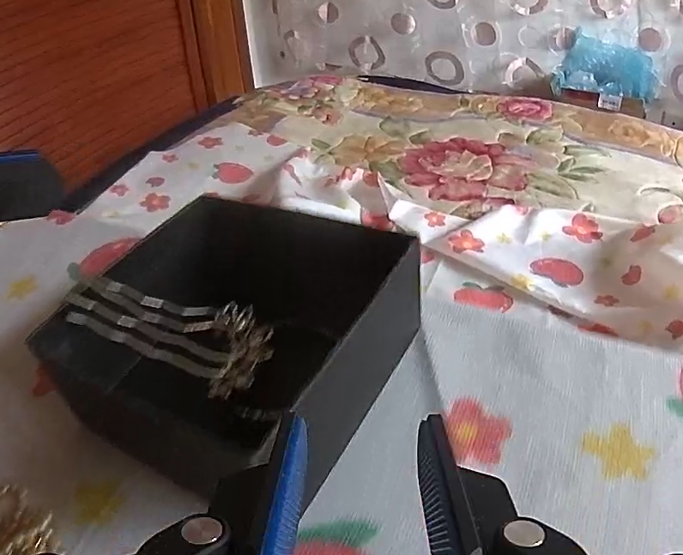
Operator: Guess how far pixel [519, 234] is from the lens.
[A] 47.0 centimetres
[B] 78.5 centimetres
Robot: B
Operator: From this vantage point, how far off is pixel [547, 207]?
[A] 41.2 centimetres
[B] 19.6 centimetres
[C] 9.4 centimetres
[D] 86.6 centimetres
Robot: D
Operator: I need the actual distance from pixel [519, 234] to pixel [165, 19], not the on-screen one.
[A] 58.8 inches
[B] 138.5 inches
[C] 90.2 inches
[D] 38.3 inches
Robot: D
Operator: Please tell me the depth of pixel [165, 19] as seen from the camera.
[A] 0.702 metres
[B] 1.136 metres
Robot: B
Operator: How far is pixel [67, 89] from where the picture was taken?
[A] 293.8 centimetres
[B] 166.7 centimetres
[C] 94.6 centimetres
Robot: C
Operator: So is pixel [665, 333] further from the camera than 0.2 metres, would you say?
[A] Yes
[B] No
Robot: A
